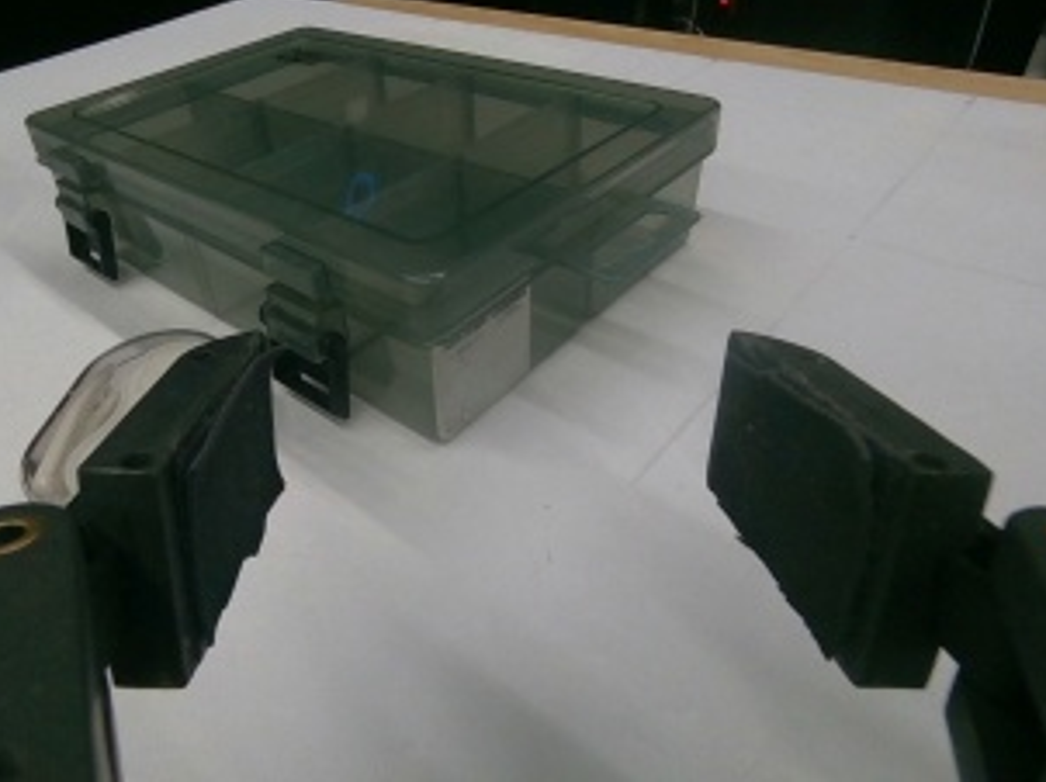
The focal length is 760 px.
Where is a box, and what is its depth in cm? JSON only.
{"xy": [403, 202], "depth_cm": 20.4}
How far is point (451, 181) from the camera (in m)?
0.215
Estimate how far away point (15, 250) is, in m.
0.288
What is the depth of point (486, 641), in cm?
14.2
